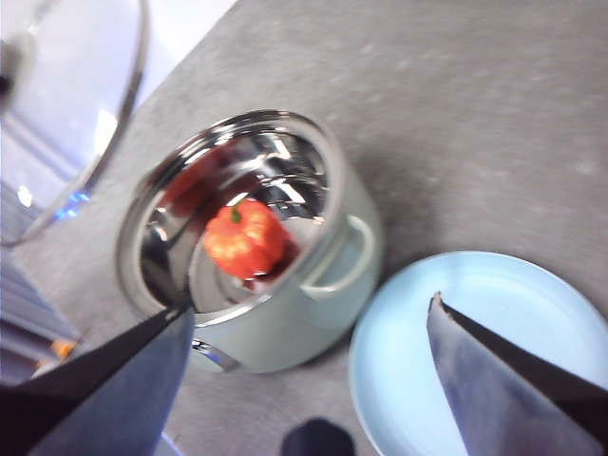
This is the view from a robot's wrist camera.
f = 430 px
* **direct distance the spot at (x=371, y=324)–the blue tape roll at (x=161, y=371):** blue tape roll not visible
* **the spot at (x=585, y=257) depth from viewpoint:** 36.8 cm
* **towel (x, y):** can't see any towel
* **the pumpkin depth value:** 40.0 cm
